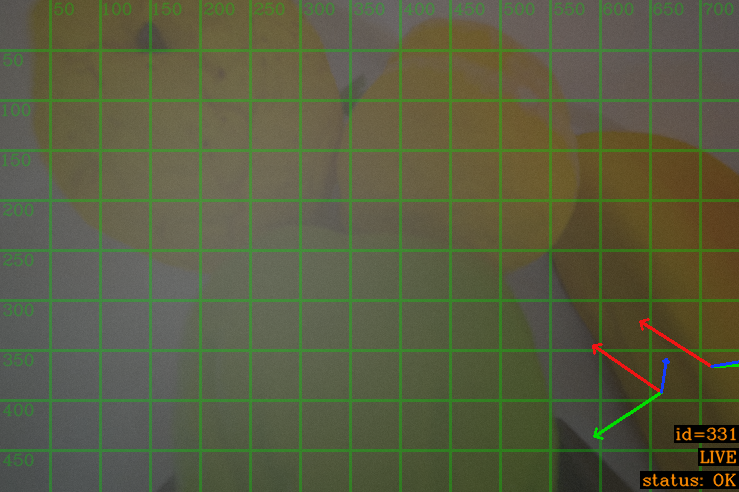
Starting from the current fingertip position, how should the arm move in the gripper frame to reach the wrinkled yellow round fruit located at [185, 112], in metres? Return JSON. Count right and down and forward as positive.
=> {"right_m": -0.038, "down_m": -0.074, "forward_m": 0.011}
